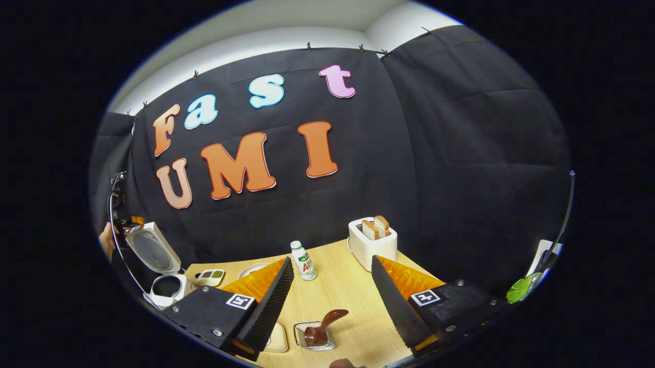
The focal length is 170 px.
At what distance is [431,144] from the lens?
774mm

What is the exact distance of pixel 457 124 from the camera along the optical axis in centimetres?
57.2

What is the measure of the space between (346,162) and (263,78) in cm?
73.9

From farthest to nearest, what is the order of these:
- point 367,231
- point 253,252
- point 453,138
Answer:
1. point 253,252
2. point 453,138
3. point 367,231

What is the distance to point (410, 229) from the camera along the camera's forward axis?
99.4 centimetres

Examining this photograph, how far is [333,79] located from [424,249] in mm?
1377

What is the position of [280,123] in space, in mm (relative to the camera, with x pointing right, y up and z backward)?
(-245, 363, -739)

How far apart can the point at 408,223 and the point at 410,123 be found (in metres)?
0.744

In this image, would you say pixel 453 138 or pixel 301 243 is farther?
pixel 301 243

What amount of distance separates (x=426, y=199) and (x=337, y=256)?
668 mm

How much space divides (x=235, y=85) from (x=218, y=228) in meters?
0.938

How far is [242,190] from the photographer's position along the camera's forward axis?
75.3 centimetres

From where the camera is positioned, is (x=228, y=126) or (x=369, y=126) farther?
(x=369, y=126)

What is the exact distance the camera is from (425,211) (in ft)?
2.976

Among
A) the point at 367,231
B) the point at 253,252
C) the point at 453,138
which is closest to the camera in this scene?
the point at 367,231

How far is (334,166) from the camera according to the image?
2.733ft

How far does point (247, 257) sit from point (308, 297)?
0.575 metres

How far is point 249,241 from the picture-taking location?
805mm

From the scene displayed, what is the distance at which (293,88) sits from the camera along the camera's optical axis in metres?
0.718

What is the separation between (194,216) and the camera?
0.711 meters

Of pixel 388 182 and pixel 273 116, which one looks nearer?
pixel 273 116

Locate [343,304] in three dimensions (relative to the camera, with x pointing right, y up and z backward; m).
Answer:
(0.045, -0.410, -0.379)

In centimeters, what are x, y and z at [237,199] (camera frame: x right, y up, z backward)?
(-47.5, -6.8, -75.4)
